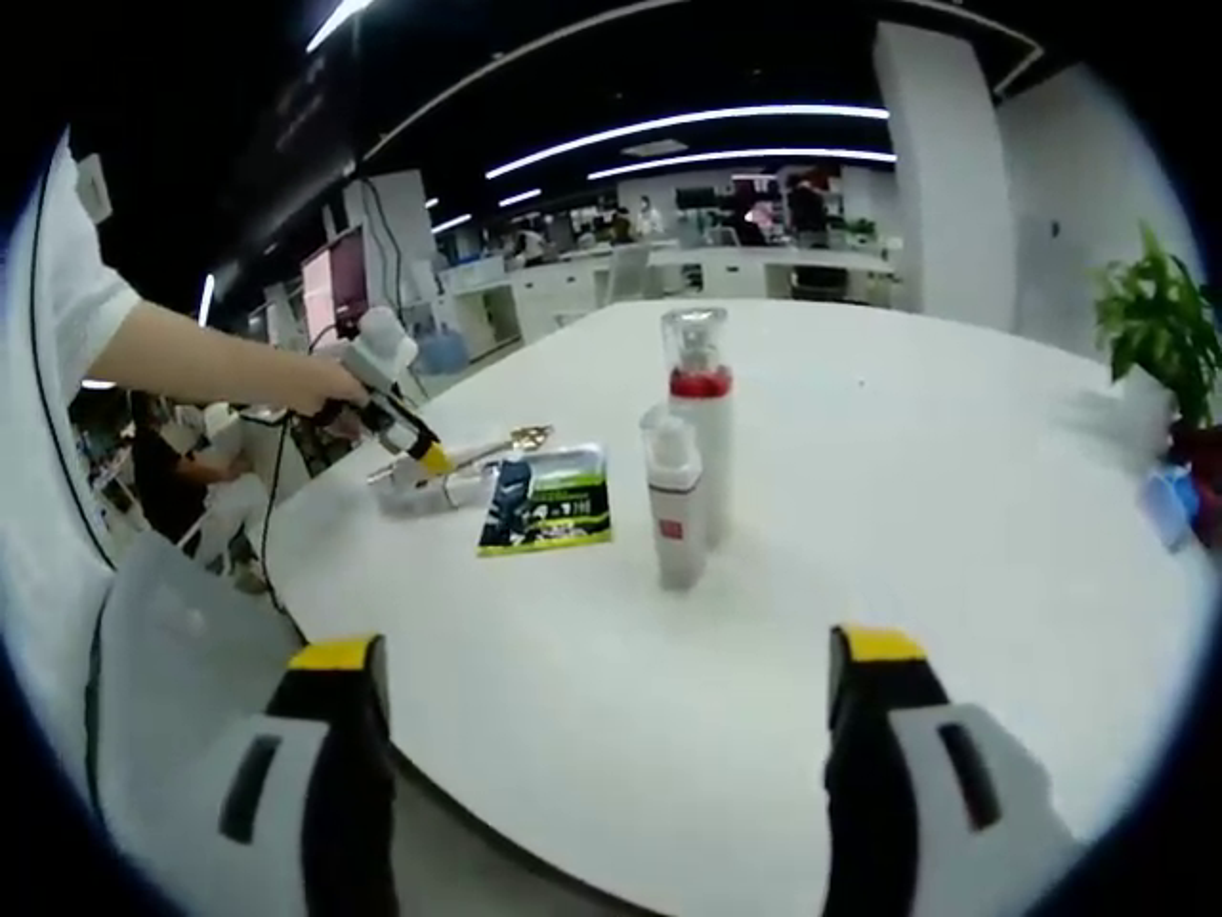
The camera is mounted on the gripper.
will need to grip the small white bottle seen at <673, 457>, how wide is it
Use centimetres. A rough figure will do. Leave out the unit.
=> 3
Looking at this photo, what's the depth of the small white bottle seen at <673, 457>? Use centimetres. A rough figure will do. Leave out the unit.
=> 22
